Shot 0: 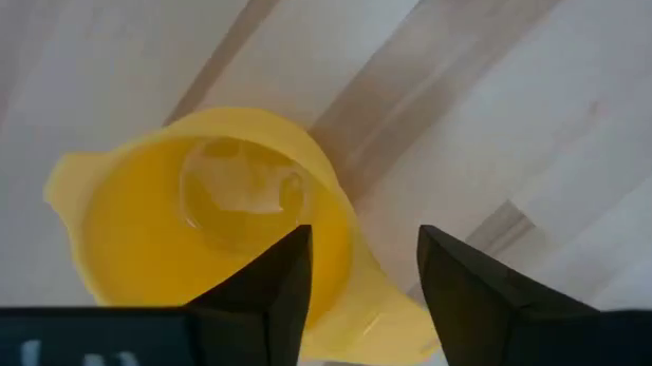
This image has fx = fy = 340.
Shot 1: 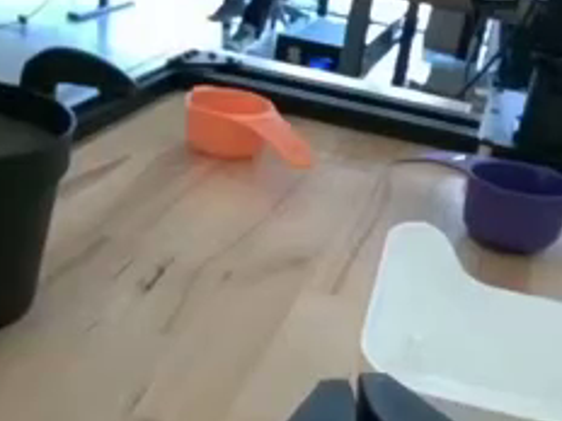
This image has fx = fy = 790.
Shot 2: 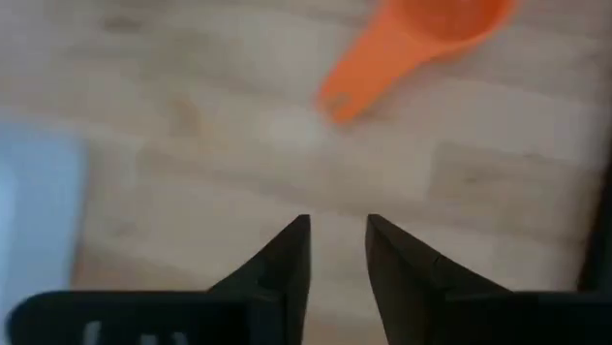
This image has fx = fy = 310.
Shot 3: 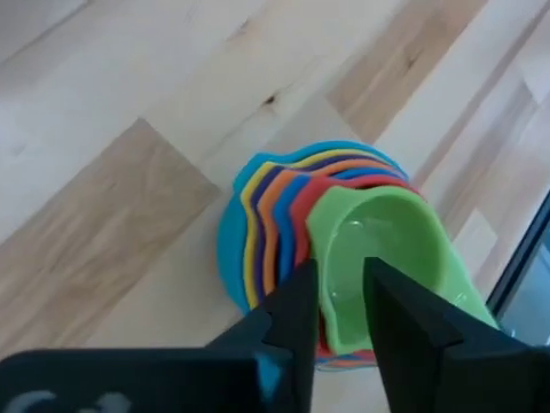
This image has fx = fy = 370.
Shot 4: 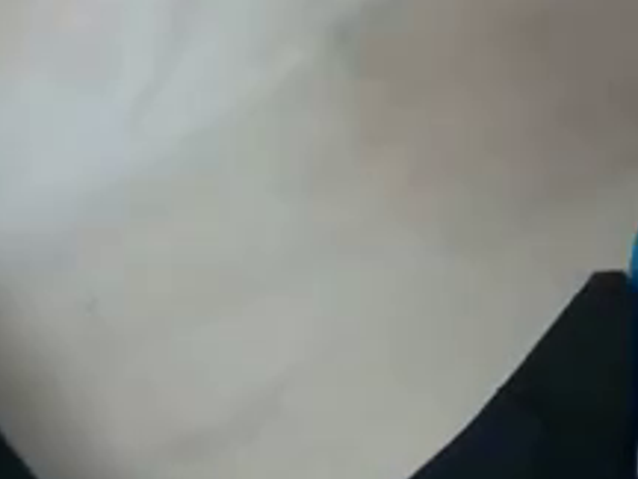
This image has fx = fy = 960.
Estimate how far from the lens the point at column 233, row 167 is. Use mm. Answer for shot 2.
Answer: 232 mm
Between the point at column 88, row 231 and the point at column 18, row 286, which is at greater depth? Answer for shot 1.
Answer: the point at column 88, row 231
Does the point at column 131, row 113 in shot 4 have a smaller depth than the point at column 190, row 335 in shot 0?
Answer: no
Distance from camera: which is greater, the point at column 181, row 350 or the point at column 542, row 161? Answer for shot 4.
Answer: the point at column 181, row 350
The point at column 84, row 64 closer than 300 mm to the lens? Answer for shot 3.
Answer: yes
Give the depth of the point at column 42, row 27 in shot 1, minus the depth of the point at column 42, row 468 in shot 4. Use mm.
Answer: 3586 mm
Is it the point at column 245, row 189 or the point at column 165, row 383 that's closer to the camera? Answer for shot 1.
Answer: the point at column 165, row 383
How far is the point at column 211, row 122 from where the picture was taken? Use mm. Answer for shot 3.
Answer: 172 mm
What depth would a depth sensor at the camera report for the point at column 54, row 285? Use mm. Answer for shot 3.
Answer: 148 mm
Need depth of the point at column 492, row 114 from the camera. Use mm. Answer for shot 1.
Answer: 770 mm
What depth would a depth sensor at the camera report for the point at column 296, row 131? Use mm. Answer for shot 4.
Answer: 156 mm
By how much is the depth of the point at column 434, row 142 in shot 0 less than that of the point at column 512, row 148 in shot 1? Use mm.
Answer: 592 mm
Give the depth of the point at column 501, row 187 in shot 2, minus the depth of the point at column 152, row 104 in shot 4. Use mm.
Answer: 50 mm
